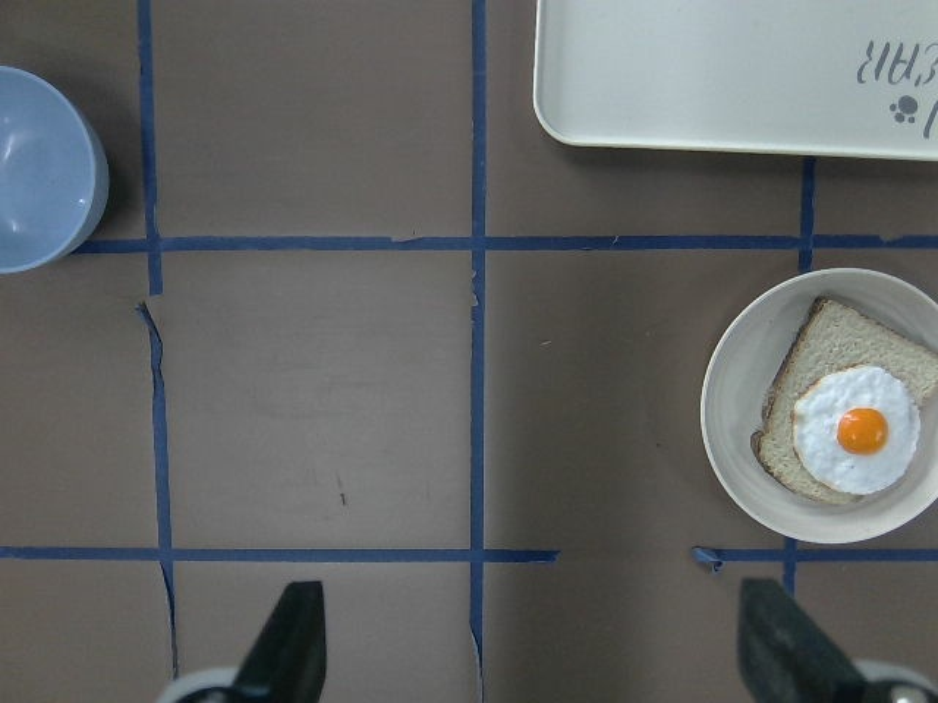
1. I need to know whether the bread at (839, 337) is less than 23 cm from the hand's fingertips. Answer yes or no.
No.
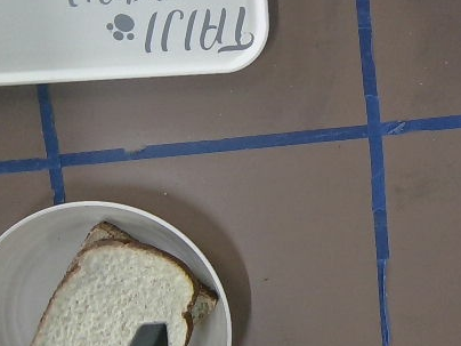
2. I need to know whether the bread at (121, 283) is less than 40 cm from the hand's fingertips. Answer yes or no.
Yes.
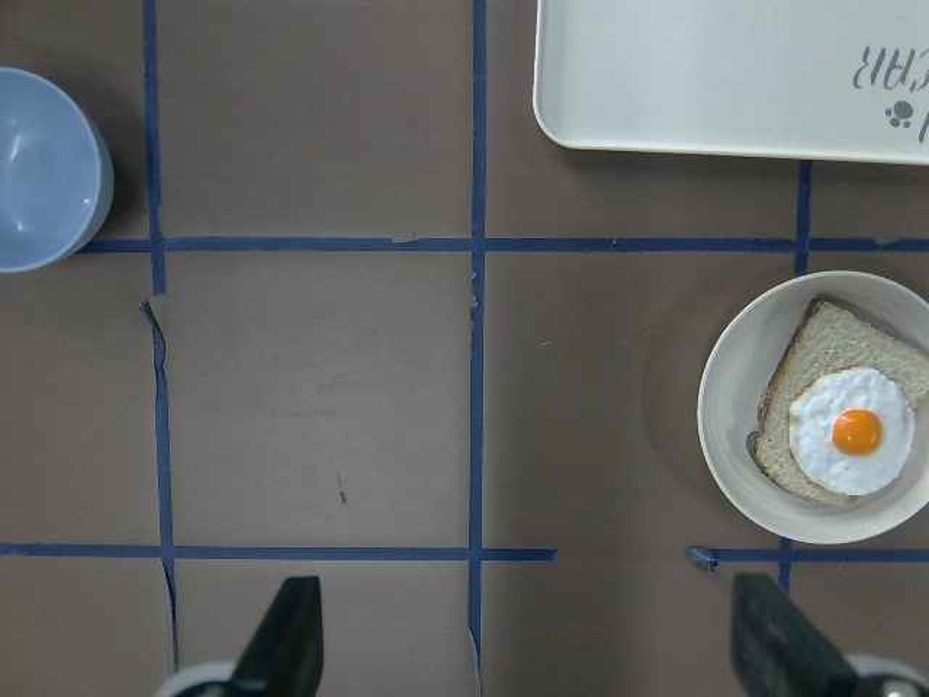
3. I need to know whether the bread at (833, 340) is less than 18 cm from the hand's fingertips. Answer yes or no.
No.
